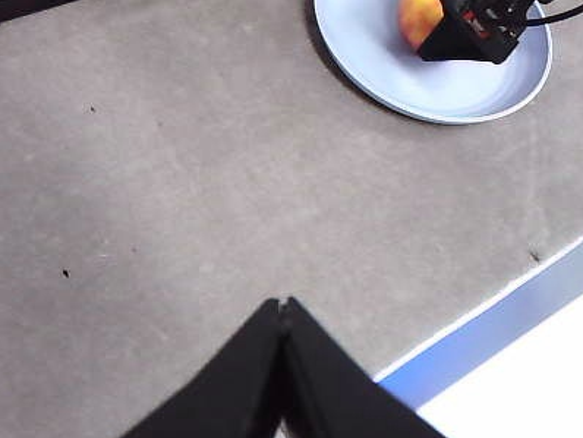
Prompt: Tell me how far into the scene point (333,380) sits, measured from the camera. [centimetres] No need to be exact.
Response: Approximately 10 centimetres.

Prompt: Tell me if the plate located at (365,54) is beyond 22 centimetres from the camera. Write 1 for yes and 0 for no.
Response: 1

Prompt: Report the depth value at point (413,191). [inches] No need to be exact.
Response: Roughly 19 inches from the viewpoint.

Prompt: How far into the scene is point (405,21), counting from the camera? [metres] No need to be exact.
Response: 0.52 metres, roughly.

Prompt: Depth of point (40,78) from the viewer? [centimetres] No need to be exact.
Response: Roughly 46 centimetres from the viewpoint.

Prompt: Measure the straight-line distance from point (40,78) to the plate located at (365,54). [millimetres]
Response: Around 244 millimetres.

